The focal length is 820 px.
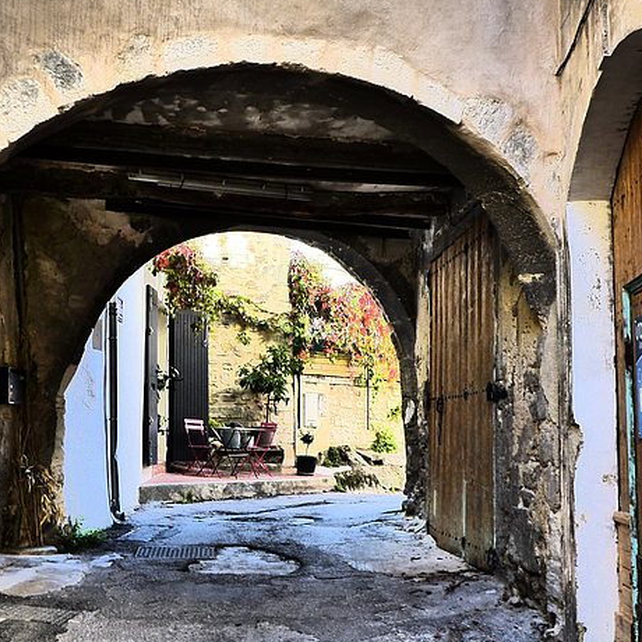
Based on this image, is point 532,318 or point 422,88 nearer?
point 422,88

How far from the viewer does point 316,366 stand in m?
16.8

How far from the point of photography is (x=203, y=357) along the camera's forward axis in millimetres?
15081

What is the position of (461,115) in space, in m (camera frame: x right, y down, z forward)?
(0.64, -0.95, 3.85)

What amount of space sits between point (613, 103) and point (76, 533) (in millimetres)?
5538

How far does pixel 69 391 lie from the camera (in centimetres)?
719

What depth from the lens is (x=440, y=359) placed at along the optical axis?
6.82 metres

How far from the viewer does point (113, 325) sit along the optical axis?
8.79m

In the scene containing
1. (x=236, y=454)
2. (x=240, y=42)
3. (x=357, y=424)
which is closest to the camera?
(x=240, y=42)

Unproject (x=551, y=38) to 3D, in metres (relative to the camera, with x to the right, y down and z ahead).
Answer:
(1.09, -1.34, 3.99)

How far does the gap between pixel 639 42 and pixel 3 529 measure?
5.44m

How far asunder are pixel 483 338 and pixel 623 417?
205 cm

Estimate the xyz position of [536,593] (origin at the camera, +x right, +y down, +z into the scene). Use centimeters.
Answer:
(113, 143, 428)

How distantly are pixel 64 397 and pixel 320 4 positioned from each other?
440 centimetres

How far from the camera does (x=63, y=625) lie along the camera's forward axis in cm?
406

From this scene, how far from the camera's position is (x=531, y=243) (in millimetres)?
4012

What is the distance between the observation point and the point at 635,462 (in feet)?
11.0

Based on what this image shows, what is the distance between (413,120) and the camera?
4.05 m

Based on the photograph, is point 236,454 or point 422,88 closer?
point 422,88

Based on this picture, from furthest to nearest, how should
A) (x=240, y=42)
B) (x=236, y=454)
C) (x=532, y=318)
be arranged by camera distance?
(x=236, y=454) > (x=532, y=318) > (x=240, y=42)

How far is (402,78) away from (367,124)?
995 mm
